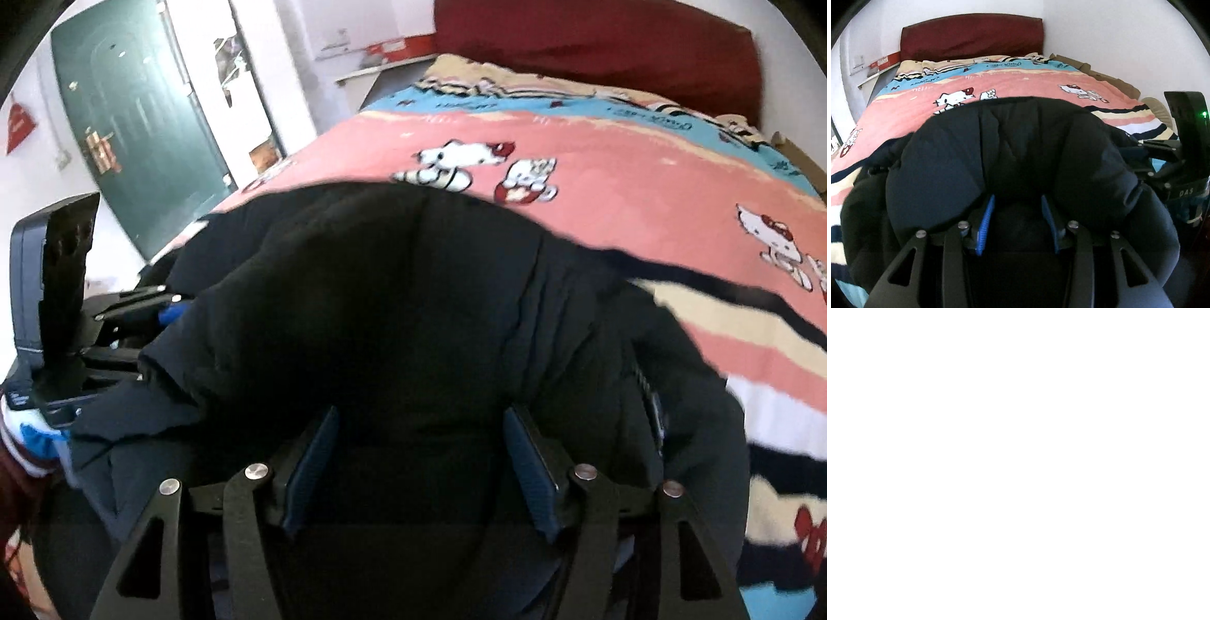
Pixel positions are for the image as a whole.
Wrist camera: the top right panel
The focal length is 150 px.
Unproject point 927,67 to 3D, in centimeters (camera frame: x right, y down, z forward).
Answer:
(-73.7, -74.3, 82.6)

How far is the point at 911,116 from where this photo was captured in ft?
1.05

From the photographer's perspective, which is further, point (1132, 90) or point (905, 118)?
point (1132, 90)

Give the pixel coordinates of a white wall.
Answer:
[1115, 35]

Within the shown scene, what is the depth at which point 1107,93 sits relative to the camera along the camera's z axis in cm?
67.1

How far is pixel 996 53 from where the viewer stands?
110.5 centimetres

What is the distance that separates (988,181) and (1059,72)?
992 mm

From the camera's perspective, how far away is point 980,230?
7.1 centimetres

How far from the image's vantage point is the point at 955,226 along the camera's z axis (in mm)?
71

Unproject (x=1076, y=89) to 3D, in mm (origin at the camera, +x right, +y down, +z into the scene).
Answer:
(290, -357, 634)

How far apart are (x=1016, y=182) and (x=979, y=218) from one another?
0.04m

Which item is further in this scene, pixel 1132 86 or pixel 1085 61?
pixel 1085 61

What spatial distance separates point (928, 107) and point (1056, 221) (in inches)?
17.83

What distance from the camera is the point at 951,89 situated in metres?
0.48

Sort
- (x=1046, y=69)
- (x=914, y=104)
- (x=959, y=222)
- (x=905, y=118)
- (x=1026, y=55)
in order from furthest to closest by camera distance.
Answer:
1. (x=1026, y=55)
2. (x=1046, y=69)
3. (x=914, y=104)
4. (x=905, y=118)
5. (x=959, y=222)

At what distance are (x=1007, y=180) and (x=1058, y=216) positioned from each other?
50 millimetres

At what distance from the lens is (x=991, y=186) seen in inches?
4.51

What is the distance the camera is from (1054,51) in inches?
45.26
